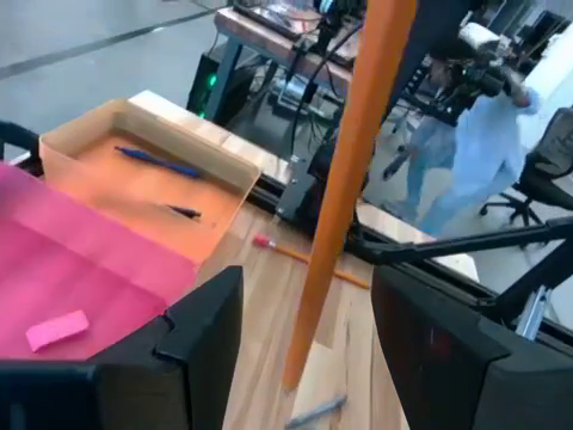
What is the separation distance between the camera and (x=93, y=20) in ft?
10.089

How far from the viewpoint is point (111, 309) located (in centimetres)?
40.5

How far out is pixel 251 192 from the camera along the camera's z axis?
0.647 m

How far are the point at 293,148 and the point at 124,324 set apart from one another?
2203 mm

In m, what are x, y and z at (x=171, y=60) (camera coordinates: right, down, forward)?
(-0.931, -1.247, 3.105)

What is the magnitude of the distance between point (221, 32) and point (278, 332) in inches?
55.32

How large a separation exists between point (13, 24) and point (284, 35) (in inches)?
82.85

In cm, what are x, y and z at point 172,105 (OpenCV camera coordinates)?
(-22.9, -21.9, 77.2)

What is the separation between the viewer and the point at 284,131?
2.703 m

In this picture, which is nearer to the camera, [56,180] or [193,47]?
[56,180]

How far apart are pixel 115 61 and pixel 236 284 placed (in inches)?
121.90

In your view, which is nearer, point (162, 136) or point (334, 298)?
point (334, 298)

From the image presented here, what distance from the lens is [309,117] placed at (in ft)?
8.969

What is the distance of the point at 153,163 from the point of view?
0.608 metres

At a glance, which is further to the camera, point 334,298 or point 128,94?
point 128,94

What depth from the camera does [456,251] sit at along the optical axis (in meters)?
0.606

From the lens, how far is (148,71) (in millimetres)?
2807

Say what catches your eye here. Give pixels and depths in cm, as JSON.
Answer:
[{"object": "orange pencil", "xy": [355, 155], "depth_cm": 7.6}, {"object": "pink eraser", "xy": [55, 331], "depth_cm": 36.4}]
